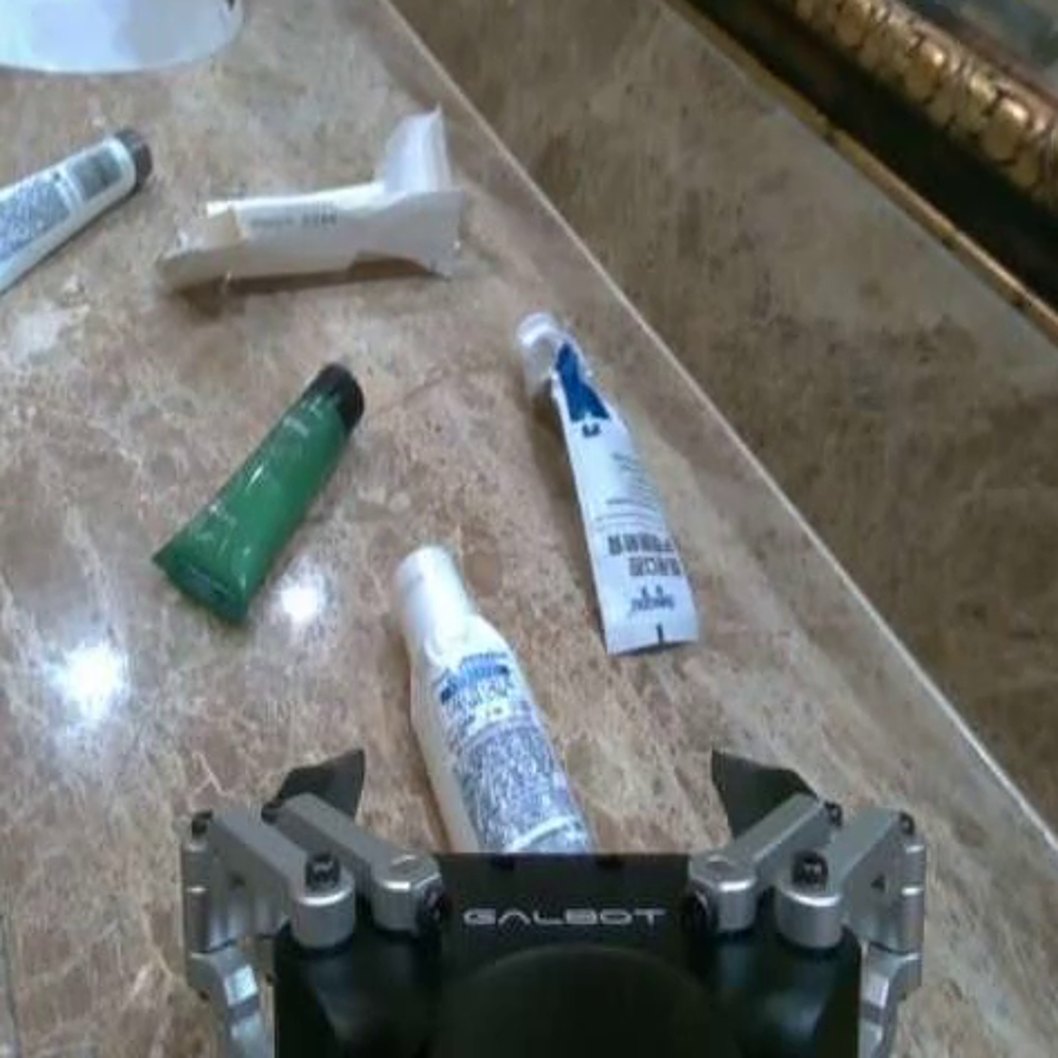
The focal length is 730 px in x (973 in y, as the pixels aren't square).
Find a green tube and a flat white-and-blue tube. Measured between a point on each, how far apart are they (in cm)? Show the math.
Green tube: pixel (255, 489), depth ≈ 28.0 cm
Flat white-and-blue tube: pixel (608, 489), depth ≈ 32.7 cm
Gap across the image ≈ 14.3 cm
Depth gap = 32.7 - 28.0 = 4.7 cm
Total distance = √(gap across the image² + depth gap²) = √(14.3² + 4.7²) = 15.1 cm
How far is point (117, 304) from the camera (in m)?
0.34
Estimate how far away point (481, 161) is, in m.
0.53
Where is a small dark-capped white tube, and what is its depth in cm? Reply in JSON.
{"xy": [34, 208], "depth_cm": 33.6}
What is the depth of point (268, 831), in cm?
13.5
